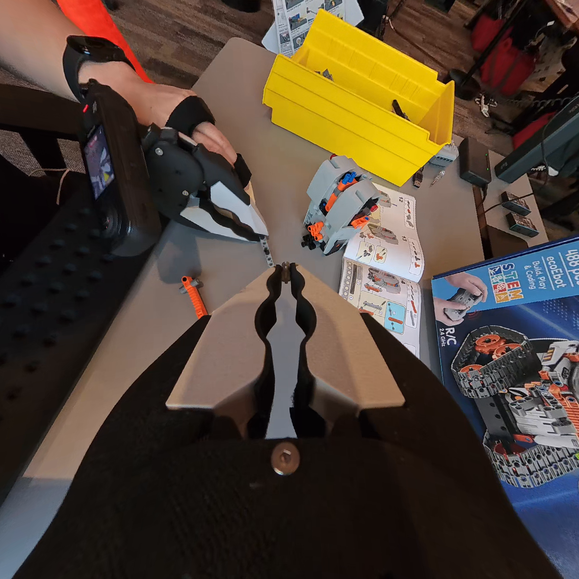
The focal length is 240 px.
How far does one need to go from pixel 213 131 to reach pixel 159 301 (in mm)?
182

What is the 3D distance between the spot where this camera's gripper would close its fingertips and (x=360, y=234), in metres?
0.243

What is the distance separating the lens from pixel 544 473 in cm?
20.2

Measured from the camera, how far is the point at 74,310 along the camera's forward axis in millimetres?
225

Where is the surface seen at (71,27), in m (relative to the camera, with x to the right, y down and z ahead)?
(-0.214, -0.258, 0.239)

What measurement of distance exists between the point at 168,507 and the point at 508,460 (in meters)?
0.307

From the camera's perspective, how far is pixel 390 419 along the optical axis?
2.40 inches

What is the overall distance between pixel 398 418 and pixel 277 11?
1.637 meters

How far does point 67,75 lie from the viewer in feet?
0.748

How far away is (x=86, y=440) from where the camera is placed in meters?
0.206

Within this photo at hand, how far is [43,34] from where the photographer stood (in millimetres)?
231

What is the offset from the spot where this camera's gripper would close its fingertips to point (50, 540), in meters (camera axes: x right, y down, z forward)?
(-0.041, 0.058, -0.110)

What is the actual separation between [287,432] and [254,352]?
209 millimetres

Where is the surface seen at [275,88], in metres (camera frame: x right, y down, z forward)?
(-0.021, -0.314, 0.379)

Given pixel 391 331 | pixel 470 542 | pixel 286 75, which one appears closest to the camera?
pixel 470 542

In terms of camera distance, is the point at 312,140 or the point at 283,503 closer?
the point at 283,503

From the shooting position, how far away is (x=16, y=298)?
0.216 m

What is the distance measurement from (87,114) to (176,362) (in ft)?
0.684

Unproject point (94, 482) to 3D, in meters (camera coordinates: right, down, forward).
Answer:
(-0.040, 0.040, 0.050)

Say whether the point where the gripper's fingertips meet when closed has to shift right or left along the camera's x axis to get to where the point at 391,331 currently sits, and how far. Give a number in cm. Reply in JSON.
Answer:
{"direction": "right", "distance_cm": 13.7}

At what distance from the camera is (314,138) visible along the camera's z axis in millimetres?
431

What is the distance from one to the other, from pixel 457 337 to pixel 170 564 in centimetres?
33.8

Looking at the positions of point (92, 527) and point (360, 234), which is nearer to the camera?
point (92, 527)

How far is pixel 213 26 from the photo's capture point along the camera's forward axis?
1.804 metres

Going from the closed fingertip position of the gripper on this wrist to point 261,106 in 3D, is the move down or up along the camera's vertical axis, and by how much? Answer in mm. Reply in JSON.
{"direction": "up", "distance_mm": 322}

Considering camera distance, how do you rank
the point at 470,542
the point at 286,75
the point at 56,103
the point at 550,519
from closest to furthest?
the point at 470,542
the point at 550,519
the point at 286,75
the point at 56,103

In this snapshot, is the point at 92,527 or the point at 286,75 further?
the point at 286,75
